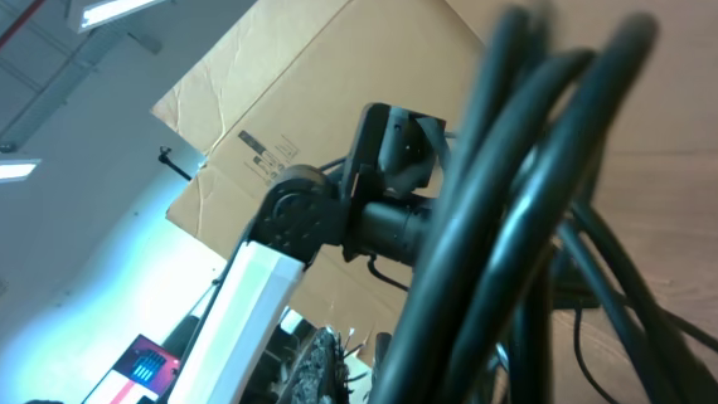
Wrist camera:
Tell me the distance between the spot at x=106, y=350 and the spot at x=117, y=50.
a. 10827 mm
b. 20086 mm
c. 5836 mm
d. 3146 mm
d

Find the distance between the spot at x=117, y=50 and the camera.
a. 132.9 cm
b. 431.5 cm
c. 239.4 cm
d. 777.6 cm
b

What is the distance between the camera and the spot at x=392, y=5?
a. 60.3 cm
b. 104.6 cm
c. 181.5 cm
b

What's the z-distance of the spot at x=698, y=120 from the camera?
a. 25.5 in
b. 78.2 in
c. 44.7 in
a

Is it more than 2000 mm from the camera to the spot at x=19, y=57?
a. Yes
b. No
a

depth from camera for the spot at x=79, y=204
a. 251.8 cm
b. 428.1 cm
b

